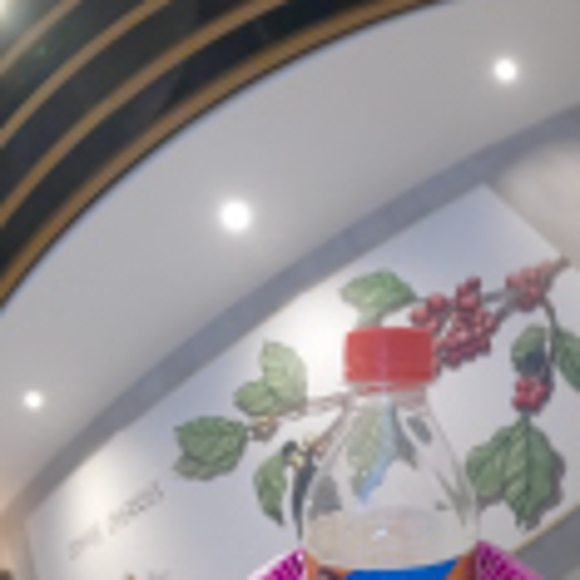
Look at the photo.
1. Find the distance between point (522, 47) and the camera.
Roughly 62.6 inches
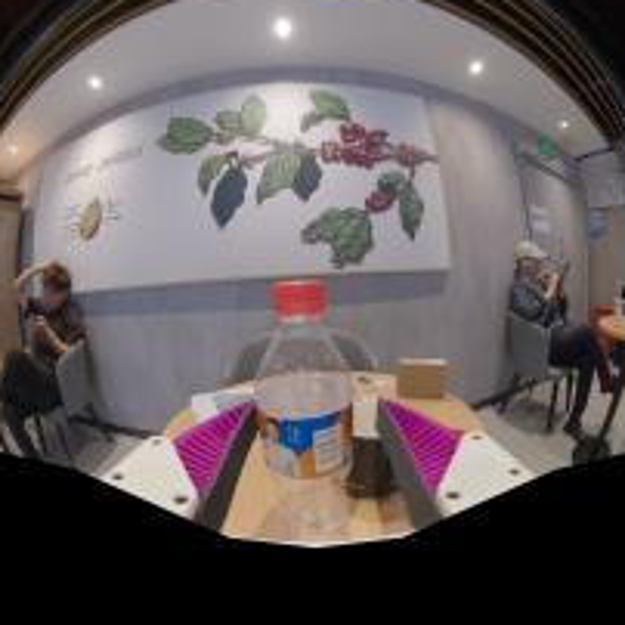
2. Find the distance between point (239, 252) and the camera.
Roughly 52.0 inches
